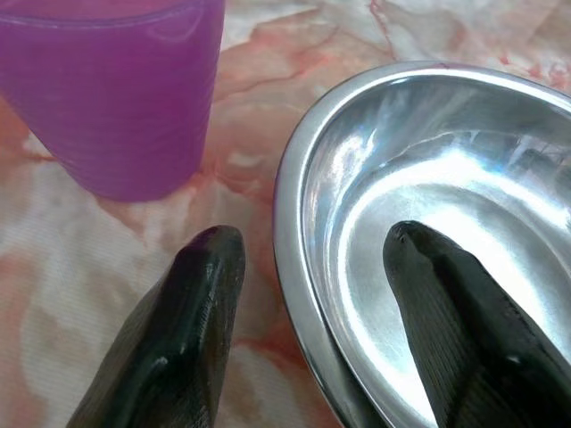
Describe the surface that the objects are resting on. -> They rest on a covering with a blotchy, marbled pattern in white and orange-pink.
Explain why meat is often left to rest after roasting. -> Resting lets the juices settle back through the meat, so less is lost when it is carved.
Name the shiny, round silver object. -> A metal bowl
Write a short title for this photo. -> Gripper Reaching for the Tableware
I'm trying to figure out how much farther back the point at (403,142) is than the point at (34,220). Any idea? Use cm. -> About 3.1cm.
What distance is there between the point at (58,390) and the point at (424,376)? Use cm. -> About 10.1cm.
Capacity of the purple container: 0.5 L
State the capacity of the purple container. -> 0.5 L
What depth does the camera see the purple cup at (116,89) at? Use cm. -> About 8.8cm.
